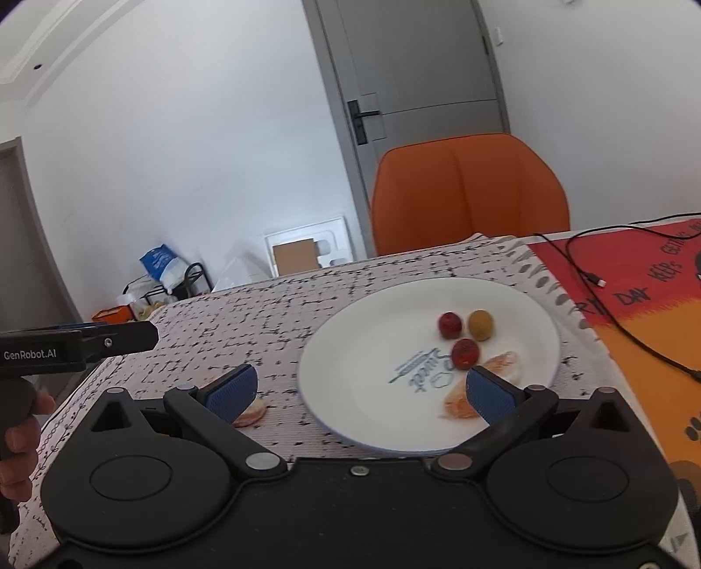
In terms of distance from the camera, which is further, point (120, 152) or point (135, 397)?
point (120, 152)

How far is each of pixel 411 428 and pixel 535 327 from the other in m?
0.127

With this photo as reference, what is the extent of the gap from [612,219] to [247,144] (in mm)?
1711

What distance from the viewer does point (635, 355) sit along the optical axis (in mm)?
207

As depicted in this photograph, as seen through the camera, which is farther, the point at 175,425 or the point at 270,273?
the point at 270,273

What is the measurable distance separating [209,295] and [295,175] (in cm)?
123.8

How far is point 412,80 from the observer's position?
1.378 meters

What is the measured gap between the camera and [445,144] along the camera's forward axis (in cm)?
74.6

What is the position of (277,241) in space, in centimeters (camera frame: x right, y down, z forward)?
(-46.5, -26.8, 179.1)

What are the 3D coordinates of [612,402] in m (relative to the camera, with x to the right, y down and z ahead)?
(0.071, 0.032, 0.067)

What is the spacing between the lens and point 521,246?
0.415 m

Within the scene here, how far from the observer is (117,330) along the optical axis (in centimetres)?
16.9

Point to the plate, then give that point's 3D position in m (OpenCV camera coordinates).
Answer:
(373,332), at (0.013, 0.042, 0.313)

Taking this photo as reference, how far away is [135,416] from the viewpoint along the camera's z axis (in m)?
0.063

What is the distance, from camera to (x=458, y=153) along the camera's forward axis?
2.401 feet

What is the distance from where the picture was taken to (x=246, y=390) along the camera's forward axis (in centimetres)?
11.8

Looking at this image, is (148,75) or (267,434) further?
(148,75)

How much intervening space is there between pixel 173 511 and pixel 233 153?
187.2cm
